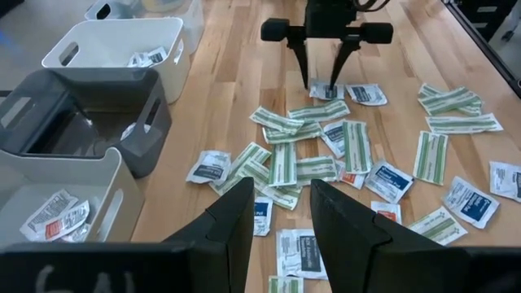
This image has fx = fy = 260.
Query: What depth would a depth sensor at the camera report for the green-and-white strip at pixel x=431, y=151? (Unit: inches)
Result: Approx. 13.7 inches
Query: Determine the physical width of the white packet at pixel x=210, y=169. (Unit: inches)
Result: Approx. 1.9 inches
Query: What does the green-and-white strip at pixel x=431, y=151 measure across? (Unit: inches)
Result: Approx. 1.5 inches
